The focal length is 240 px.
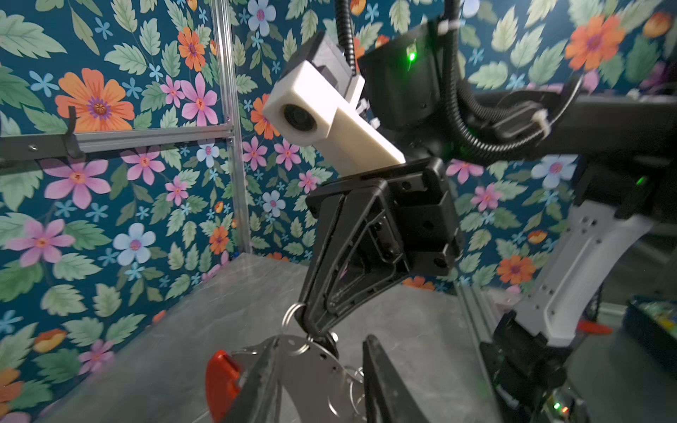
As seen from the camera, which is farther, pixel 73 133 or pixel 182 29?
pixel 182 29

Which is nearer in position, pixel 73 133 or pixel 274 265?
pixel 73 133

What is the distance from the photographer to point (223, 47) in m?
0.686

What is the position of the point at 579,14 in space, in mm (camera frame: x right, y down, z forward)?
(510, -372, 473)

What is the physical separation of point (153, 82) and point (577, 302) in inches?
33.69

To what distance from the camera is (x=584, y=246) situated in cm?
31.9

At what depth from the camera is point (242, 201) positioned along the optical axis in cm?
84.2

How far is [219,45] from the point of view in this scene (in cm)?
68.2

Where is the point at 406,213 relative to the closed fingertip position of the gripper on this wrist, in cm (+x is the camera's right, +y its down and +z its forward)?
(5.3, -5.1, 5.6)

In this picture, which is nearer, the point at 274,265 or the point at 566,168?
the point at 566,168

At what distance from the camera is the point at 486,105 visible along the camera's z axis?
0.655ft

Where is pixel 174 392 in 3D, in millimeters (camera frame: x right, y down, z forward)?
(-268, 299, 422)

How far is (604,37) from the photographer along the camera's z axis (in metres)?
0.473

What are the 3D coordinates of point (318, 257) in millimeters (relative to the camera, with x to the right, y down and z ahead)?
(-3, 24, 139)

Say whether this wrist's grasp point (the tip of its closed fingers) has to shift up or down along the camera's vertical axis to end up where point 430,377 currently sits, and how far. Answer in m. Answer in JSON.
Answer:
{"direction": "down", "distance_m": 0.246}

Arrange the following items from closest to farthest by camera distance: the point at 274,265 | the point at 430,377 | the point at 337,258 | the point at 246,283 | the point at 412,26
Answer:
the point at 337,258 < the point at 430,377 < the point at 412,26 < the point at 246,283 < the point at 274,265

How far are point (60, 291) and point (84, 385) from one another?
0.172 meters

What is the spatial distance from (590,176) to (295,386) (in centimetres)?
43.0

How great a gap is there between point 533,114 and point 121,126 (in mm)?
651

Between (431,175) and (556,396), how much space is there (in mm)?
492

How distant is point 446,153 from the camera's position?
0.660ft

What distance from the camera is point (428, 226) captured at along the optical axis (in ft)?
0.486

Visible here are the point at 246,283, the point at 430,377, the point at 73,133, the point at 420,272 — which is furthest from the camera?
the point at 246,283

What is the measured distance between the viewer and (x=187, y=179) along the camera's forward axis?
0.646m

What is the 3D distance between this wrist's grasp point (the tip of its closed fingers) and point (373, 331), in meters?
0.519

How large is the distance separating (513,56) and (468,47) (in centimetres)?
9.5

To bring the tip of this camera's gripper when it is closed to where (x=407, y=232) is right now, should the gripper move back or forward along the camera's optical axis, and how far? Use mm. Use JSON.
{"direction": "forward", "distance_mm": 64}
